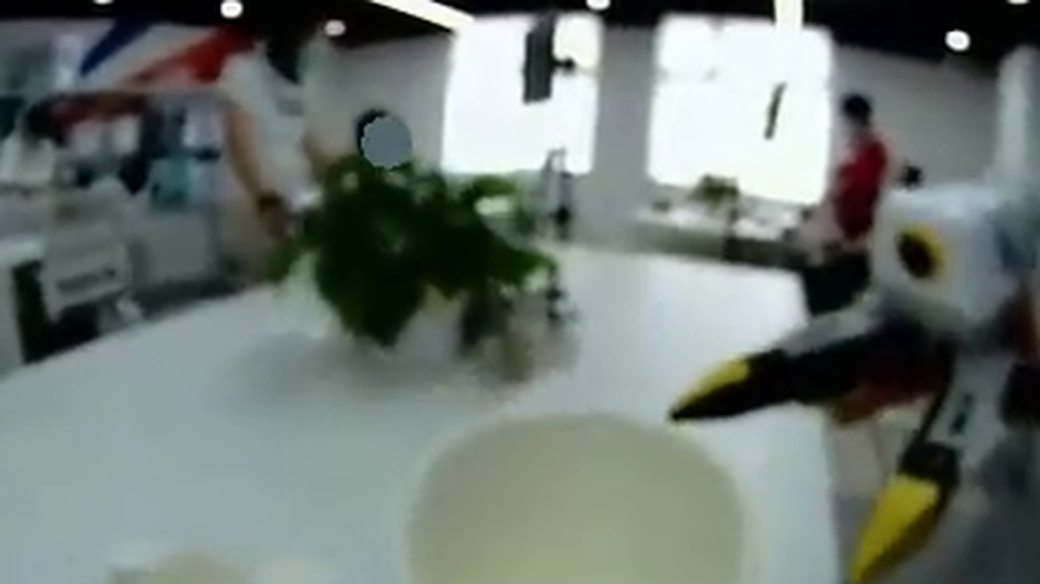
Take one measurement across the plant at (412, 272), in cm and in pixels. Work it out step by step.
True span ~ 21.9 cm
Edge pixels: (403, 329), (431, 171)
Span in pixels = sqrt((431 - 403)**2 + (329 - 171)**2) = 160 px
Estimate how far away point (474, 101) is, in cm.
546.6
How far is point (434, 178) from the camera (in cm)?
79.6
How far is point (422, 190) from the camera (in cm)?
77.6
